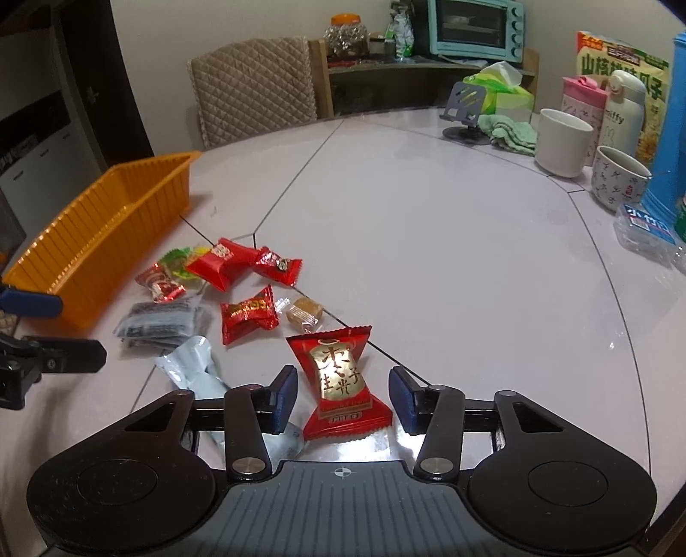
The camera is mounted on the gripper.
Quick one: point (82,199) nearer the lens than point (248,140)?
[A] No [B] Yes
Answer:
[B] Yes
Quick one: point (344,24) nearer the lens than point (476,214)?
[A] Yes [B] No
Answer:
[B] No
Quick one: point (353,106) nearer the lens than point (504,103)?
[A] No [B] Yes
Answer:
[A] No
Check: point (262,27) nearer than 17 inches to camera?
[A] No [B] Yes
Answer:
[A] No
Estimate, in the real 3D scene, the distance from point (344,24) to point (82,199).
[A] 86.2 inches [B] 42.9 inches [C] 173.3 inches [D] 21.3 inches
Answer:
[B] 42.9 inches
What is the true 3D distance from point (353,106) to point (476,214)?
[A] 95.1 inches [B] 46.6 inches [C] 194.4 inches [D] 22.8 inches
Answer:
[B] 46.6 inches
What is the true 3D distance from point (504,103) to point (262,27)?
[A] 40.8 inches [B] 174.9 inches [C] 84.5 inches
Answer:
[A] 40.8 inches
